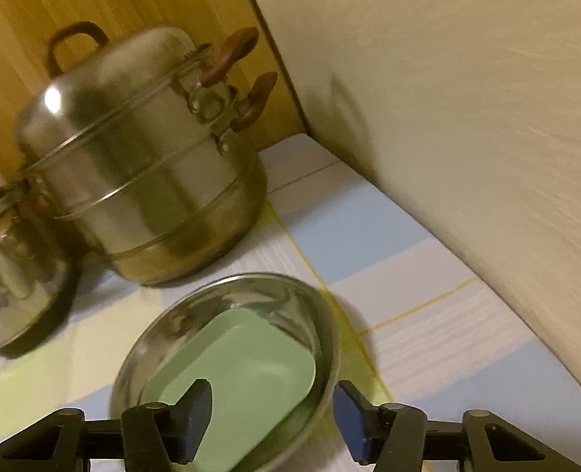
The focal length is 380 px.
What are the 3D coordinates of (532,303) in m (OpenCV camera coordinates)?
(0.179, 0.043, 0.245)

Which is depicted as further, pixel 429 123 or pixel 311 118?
pixel 311 118

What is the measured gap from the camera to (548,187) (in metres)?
0.18

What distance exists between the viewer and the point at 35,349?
482mm

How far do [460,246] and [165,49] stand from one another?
1.113ft

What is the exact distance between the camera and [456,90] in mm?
228

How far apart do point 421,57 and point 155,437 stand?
0.27m

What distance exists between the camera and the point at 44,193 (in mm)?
408

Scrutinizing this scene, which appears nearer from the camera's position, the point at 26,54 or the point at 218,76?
the point at 218,76

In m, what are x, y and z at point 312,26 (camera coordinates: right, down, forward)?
(0.028, -0.243, 0.405)

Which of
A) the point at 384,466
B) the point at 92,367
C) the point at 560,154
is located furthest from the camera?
the point at 92,367

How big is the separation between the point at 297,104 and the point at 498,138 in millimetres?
474

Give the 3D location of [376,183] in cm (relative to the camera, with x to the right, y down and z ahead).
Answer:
(10.8, -6.7, 48.4)

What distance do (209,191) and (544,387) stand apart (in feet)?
1.17

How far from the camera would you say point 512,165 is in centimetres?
20.8

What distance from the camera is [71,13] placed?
1.506 ft

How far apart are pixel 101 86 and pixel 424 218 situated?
346mm

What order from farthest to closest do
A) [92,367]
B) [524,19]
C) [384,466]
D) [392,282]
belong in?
1. [92,367]
2. [392,282]
3. [524,19]
4. [384,466]

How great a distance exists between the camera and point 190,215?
0.40 metres

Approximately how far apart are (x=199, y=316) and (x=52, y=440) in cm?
28.8

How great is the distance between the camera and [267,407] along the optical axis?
279mm

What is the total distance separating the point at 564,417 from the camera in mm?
186

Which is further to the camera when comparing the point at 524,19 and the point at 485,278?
the point at 485,278
